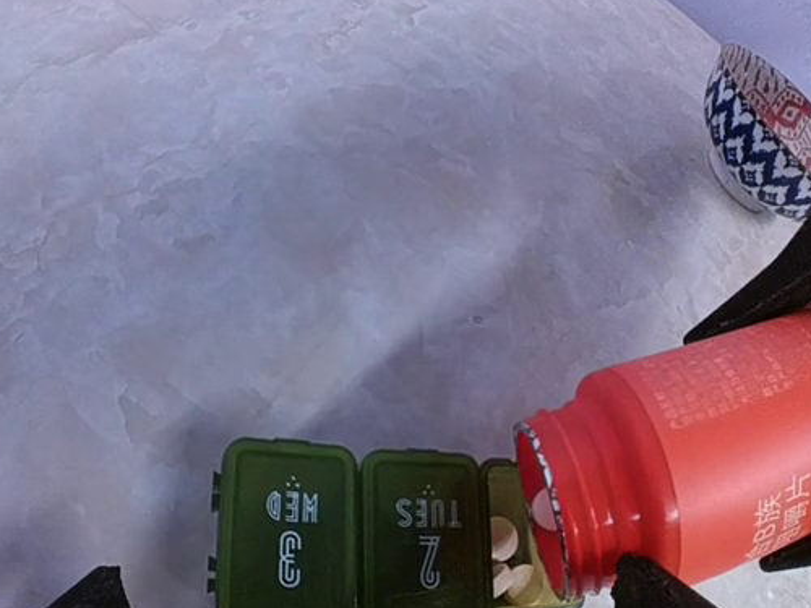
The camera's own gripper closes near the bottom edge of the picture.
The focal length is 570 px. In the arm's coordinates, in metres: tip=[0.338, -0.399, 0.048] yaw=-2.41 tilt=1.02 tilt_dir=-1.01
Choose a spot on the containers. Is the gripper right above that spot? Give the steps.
Containers: at (331, 540)
Where the gripper would land: (353, 603)
Offset right in the picture ≈ -0.005 m
Offset up in the picture ≈ 0.012 m
Picture right, in the arm's axes = (cos(yaw), sin(yaw)) = (cos(-2.41), sin(-2.41)) = (-0.744, -0.668)
Picture up, in the arm's axes = (-sin(yaw), cos(yaw)) = (0.668, -0.744)
Move = offset right * picture right + offset up * picture up = -0.005 * (-0.744, -0.668) + 0.012 * (0.668, -0.744) = (0.012, -0.006) m
Goal = tip + move = (0.338, -0.399) + (0.012, -0.006) = (0.350, -0.405) m
Distance to move = sqrt(0.012^2 + (-0.006)^2) = 0.013 m
Lined up (within 0.02 m)? 0.013 < 0.02, so yes
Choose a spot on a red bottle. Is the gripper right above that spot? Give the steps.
Red bottle: at (727, 441)
Where the gripper would land: (353, 603)
Offset right in the picture ≈ 0.056 m
Offset up in the picture ≈ 0.019 m
Picture right, in the arm's axes = (cos(yaw), sin(yaw)) = (cos(-2.41), sin(-2.41)) = (-0.744, -0.668)
Picture up, in the arm's axes = (-sin(yaw), cos(yaw)) = (0.668, -0.744)
Move = offset right * picture right + offset up * picture up = 0.056 * (-0.744, -0.668) + 0.019 * (0.668, -0.744) = (-0.029, -0.052) m
Goal = tip + move = (0.338, -0.399) + (-0.029, -0.052) = (0.309, -0.451) m
Distance to move = sqrt((-0.029)^2 + (-0.052)^2) = 0.060 m
Lined up (within 0.02 m)? 0.060 >= 0.02, so no
